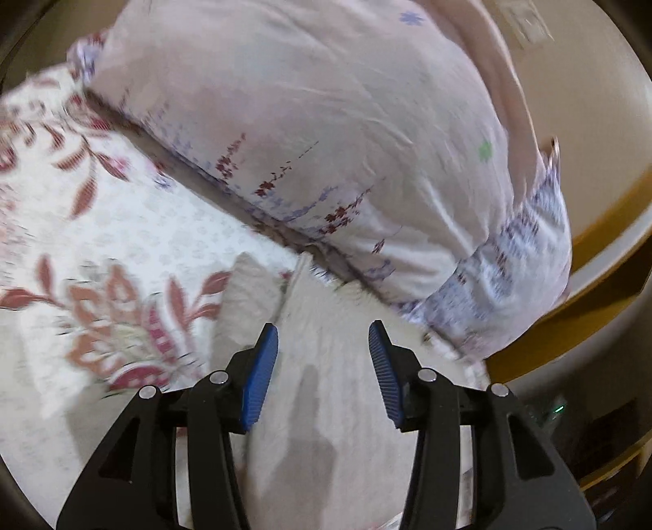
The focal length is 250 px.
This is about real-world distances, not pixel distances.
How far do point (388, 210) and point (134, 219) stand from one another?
0.202 metres

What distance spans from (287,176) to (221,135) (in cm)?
6.0

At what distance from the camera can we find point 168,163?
0.173 meters

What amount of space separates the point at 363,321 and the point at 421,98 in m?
0.220

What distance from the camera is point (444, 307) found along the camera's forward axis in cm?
39.5

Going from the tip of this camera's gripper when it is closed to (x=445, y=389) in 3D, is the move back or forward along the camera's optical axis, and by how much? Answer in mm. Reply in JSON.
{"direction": "back", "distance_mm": 63}

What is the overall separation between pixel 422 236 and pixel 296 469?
0.235 metres

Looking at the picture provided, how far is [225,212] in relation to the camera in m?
0.202

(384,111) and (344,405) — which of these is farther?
(344,405)

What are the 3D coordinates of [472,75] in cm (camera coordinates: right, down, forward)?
(12.3, -15.9, 13.7)

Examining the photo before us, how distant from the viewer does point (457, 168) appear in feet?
0.612

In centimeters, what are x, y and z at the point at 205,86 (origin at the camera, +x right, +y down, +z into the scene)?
(-8.0, -12.1, 12.3)

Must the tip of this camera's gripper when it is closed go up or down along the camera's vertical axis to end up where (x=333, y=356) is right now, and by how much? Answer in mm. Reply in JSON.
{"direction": "down", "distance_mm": 42}

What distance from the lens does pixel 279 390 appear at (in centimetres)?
14.8

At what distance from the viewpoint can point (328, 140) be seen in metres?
0.160

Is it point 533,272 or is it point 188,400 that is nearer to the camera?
point 188,400

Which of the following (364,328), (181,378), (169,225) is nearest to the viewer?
(181,378)

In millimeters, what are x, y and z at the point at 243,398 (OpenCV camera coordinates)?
(-27, 44, 72)

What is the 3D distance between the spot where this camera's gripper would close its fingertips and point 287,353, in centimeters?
5.5

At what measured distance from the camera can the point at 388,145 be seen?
165 millimetres

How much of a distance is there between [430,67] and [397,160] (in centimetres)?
8.2

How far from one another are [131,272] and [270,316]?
3.95 inches

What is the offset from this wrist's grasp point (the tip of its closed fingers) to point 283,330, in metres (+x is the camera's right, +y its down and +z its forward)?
(-0.030, 0.012, 0.046)

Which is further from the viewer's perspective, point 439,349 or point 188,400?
point 439,349

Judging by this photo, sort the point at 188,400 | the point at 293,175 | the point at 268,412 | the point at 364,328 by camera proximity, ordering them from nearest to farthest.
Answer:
the point at 188,400, the point at 268,412, the point at 293,175, the point at 364,328

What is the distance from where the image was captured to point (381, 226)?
22.5 centimetres

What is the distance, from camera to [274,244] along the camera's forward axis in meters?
0.230
